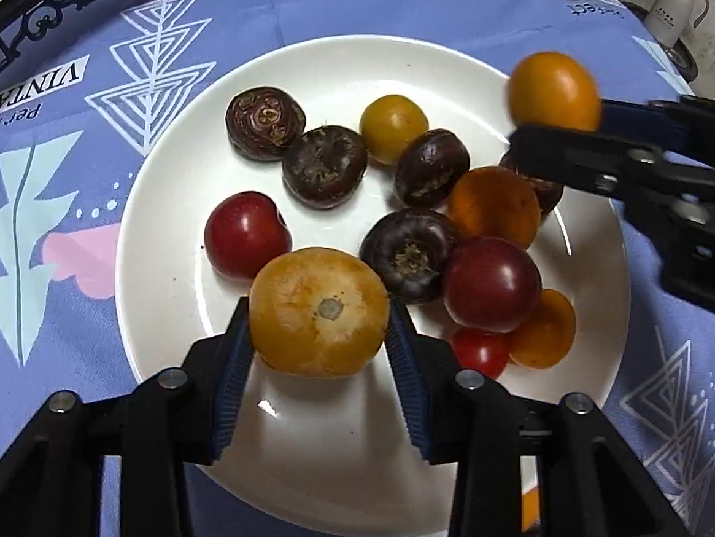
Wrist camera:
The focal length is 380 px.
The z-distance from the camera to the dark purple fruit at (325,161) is 17.6 centimetres.
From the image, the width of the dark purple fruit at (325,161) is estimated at 4.2 centimetres.
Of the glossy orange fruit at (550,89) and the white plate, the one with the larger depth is the white plate.
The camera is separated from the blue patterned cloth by 20.9 centimetres.
